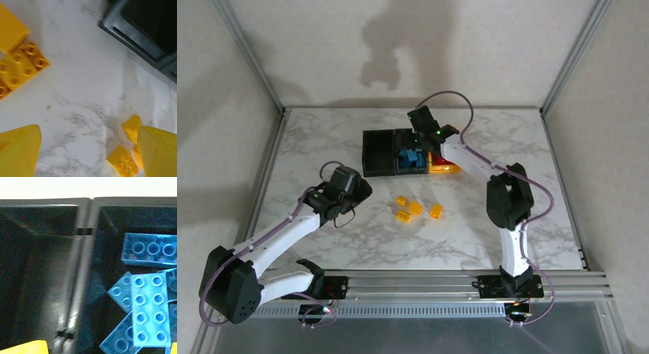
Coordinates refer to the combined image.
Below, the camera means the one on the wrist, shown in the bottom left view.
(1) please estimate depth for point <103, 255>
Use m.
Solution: 0.209m
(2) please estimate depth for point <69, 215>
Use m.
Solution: 0.222m
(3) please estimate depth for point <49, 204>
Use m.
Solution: 0.212m
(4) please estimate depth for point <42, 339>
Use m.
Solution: 0.261m
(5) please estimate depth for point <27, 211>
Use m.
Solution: 0.235m
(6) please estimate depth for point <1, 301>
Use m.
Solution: 0.257m
